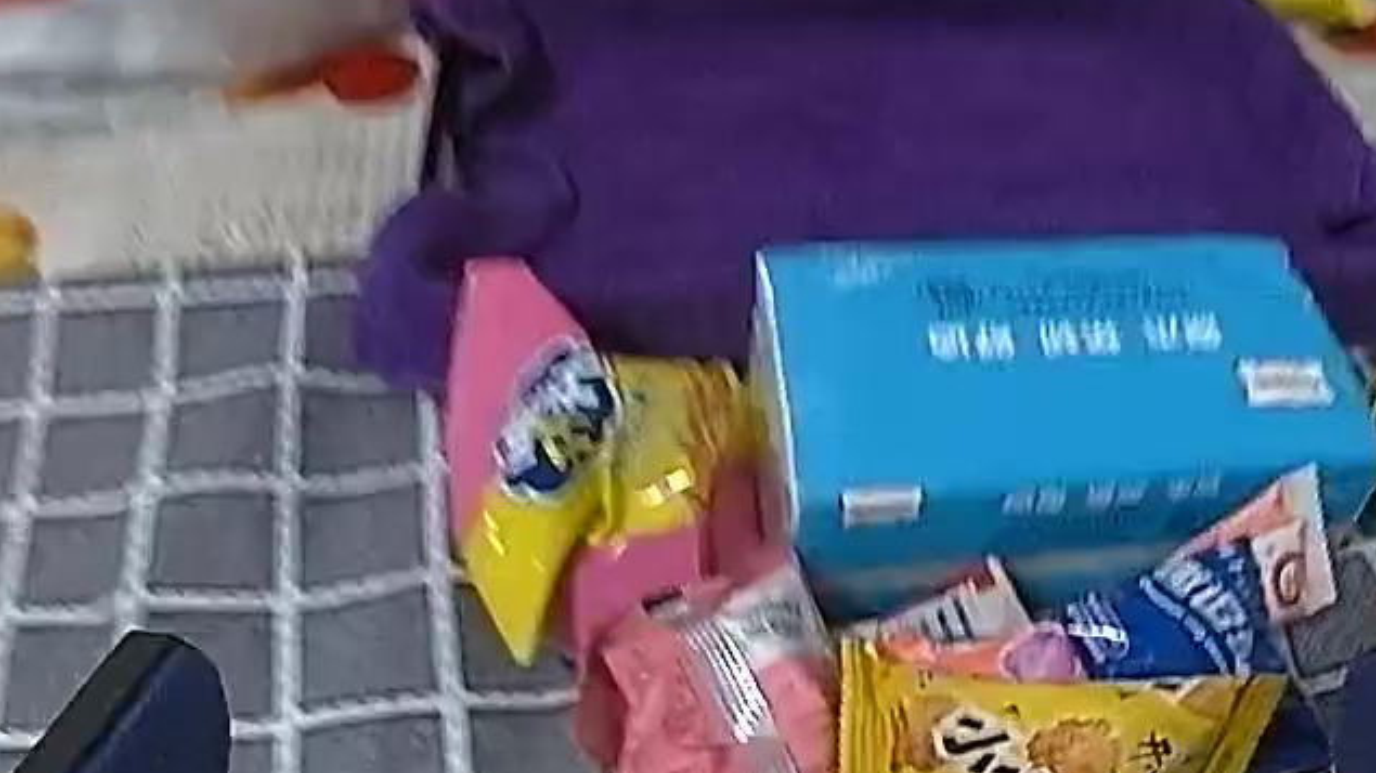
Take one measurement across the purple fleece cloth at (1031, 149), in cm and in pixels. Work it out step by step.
Physical size: about 33.4 cm
Edge pixels: (434, 178), (1361, 134)
Size in pixels = sqrt((1361 - 434)^2 + (178 - 134)^2) = 928 px
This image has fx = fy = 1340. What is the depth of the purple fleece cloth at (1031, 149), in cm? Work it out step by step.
Depth = focal length * physical size / size in pixels = 1340 * 33.4 / 928 = 48.2 cm
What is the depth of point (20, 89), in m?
0.473
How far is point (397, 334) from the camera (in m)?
0.374
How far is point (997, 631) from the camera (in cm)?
30.8
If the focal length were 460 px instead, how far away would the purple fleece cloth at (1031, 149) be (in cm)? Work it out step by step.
Depth = focal length * physical size / size in pixels = 460 * 33.4 / 928 = 16.6 cm
